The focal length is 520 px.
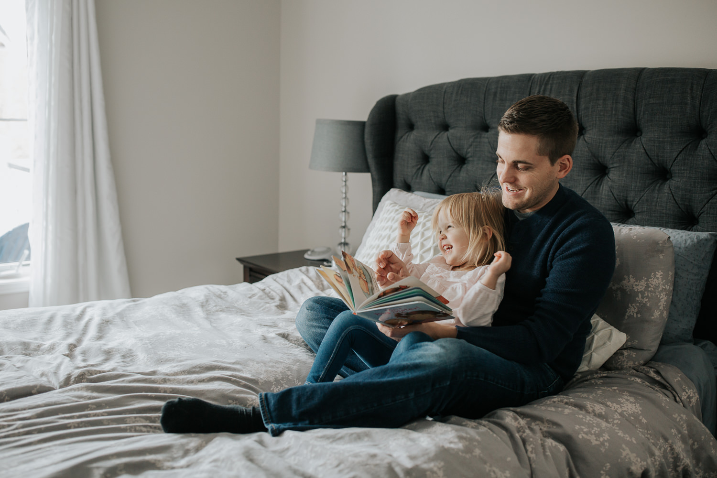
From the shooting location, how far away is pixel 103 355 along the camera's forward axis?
132cm

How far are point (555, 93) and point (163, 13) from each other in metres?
2.19

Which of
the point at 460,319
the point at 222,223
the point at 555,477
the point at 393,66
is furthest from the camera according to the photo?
the point at 222,223

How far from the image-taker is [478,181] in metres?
2.03

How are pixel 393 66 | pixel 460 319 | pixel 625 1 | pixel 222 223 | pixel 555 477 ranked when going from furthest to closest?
1. pixel 222 223
2. pixel 393 66
3. pixel 625 1
4. pixel 460 319
5. pixel 555 477

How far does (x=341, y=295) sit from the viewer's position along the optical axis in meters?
1.18

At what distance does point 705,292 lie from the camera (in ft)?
4.90

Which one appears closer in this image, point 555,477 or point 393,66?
point 555,477

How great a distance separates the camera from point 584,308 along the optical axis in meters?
1.14

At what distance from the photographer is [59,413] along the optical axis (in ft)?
3.42

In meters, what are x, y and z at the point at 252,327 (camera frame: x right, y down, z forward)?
(-0.33, 0.27, 1.60)

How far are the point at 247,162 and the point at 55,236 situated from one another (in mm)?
1179

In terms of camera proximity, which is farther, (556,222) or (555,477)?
(556,222)

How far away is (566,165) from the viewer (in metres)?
1.26

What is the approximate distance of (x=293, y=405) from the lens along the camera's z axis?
39.2 inches

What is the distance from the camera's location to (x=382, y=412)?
0.98 meters

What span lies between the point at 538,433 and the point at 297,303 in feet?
3.39

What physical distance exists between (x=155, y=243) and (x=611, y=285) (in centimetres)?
247

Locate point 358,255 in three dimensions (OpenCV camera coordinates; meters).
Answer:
(0.00, 0.06, 2.06)

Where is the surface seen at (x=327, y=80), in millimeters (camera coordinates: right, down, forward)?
(-179, -925, 3008)

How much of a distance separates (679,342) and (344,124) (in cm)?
162

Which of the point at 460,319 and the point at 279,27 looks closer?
the point at 460,319

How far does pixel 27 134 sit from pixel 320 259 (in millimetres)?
1659
